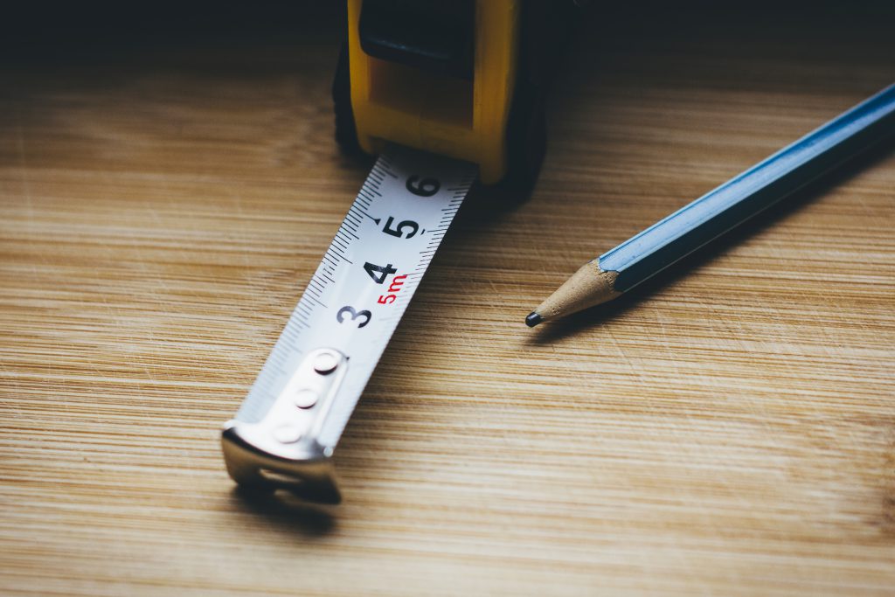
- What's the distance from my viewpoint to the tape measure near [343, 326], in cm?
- 19.3 centimetres
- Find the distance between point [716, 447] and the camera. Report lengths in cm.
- 19.1 centimetres
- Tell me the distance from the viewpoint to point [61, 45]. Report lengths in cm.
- 24.4 centimetres
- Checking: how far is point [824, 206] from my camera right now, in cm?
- 21.8 centimetres
